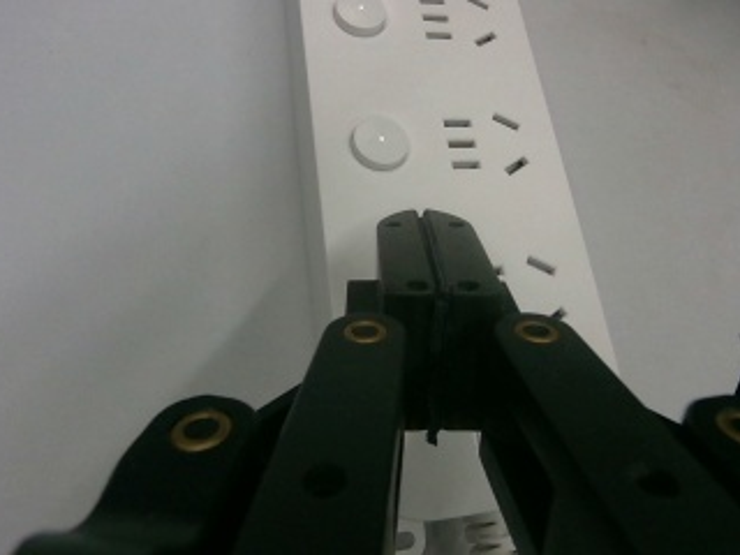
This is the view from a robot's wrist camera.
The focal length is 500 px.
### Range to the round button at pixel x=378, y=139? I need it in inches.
5 inches

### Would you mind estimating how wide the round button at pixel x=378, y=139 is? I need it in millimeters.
14 millimeters

